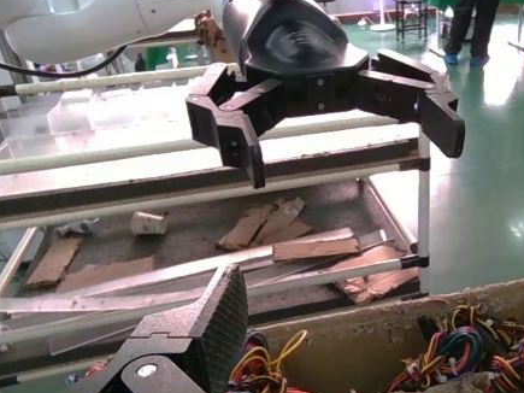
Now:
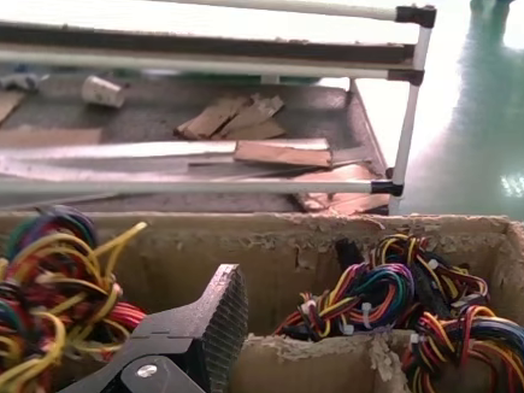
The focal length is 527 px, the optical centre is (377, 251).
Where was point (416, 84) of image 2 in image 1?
[424, 170]
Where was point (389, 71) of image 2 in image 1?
[400, 164]
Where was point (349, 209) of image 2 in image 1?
[385, 286]
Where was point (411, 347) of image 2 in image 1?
[490, 383]
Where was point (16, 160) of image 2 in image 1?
[89, 297]
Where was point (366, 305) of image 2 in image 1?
[452, 359]
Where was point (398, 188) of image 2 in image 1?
[424, 260]
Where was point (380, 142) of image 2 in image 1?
[397, 221]
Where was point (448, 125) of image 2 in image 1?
[451, 190]
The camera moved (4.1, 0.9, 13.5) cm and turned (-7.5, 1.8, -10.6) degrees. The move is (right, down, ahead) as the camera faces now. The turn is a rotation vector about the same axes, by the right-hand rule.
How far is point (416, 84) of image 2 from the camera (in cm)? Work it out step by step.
Same point in image 1: (424, 170)
Lens distortion: small
Corrected for the turn = (424, 170) rotated by (7.5, -1.8, 10.6) degrees = (429, 107)
Shift in y = 107 - 84 = 23 px
Pixels from centre = 107 - 251 = -144 px
Depth = (focal length * move down - pixels from centre * move ahead) / shift = (527 * 0.9 - (-144) * 13.5) / 23 = (474.3 - (-1944)) / 23 = 2418.3 / 23 = 105.1 cm
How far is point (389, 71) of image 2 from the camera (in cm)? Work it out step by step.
Same point in image 1: (400, 164)
Lens distortion: small
Corrected for the turn = (400, 164) rotated by (7.5, -1.8, 10.6) degrees = (406, 96)
Shift in y = 96 - 71 = 25 px
Pixels from centre = 96 - 251 = -155 px
Depth = (focal length * move down - pixels from centre * move ahead) / shift = (527 * 0.9 - (-155) * 13.5) / 25 = (474.3 - (-2092.5)) / 25 = 2566.8 / 25 = 102.7 cm
